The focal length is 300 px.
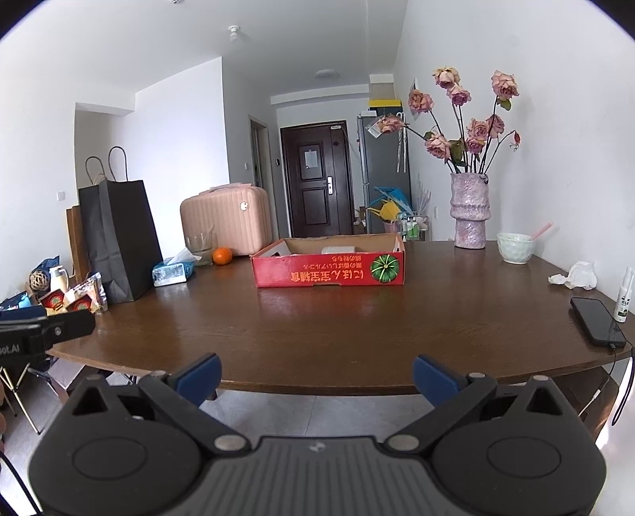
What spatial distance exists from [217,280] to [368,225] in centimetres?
290.3

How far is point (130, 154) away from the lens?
9.685 ft

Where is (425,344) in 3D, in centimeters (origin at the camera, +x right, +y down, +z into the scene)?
(13.9, 7.6, 36.5)

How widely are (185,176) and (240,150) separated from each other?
74.3 cm

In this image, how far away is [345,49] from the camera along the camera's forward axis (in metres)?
2.625

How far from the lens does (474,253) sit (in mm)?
770

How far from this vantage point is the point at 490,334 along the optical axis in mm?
360

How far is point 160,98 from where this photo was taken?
2.682 metres

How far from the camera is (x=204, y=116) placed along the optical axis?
2.719 meters

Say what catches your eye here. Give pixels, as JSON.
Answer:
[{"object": "crumpled tissue", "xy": [578, 275]}, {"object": "small spray bottle", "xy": [624, 296]}]

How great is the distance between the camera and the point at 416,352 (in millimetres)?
349

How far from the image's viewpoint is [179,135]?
2.819m

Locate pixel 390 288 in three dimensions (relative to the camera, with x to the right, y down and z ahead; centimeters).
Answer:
(14.0, 0.4, 57.1)

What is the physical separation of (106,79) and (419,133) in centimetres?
346.4

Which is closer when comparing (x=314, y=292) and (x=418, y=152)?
(x=314, y=292)

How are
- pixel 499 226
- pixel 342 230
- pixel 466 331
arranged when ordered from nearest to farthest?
1. pixel 466 331
2. pixel 499 226
3. pixel 342 230

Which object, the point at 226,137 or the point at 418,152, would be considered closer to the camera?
the point at 418,152

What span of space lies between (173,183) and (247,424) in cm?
293.6
